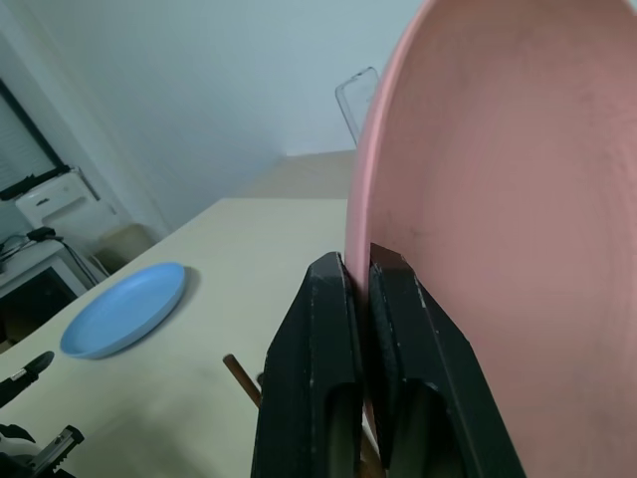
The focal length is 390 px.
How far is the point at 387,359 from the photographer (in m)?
0.065

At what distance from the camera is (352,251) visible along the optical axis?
3.12 inches

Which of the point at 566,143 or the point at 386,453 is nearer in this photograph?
the point at 386,453

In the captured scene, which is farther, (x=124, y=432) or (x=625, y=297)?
(x=124, y=432)

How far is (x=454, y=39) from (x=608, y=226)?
0.370 ft

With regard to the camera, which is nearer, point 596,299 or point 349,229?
point 349,229

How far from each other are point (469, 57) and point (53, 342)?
71.1 centimetres

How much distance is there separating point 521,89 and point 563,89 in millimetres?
26

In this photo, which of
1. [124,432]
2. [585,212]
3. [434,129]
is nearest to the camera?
[434,129]

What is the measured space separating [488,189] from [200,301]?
48.1 centimetres

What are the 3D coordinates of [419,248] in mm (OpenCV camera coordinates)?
(31, 3, 113)

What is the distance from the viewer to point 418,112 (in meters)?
0.110

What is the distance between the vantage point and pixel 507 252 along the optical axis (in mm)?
133

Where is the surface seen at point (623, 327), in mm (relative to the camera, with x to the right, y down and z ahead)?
(125, 36, 157)

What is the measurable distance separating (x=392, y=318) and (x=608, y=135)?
157 mm

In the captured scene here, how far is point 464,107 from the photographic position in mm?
123

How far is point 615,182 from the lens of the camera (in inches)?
6.54

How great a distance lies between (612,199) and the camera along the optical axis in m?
0.166

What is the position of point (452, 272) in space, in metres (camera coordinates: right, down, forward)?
(0.043, 0.010, 0.120)

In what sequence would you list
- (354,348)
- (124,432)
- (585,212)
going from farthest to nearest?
(124,432), (585,212), (354,348)

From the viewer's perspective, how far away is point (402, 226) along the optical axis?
0.109 m

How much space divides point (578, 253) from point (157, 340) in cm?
48.2

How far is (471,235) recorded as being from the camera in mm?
125
